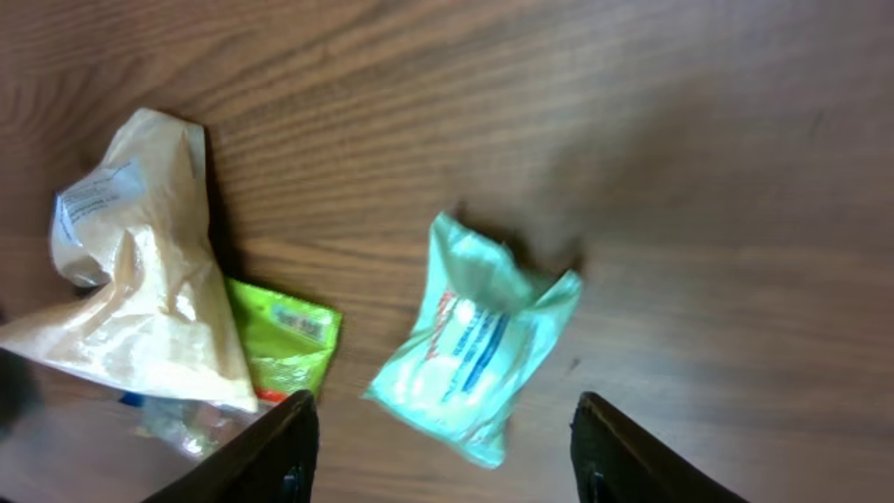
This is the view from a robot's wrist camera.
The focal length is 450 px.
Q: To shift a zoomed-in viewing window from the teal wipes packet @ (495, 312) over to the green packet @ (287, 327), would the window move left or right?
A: left
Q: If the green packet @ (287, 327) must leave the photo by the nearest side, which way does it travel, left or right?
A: left
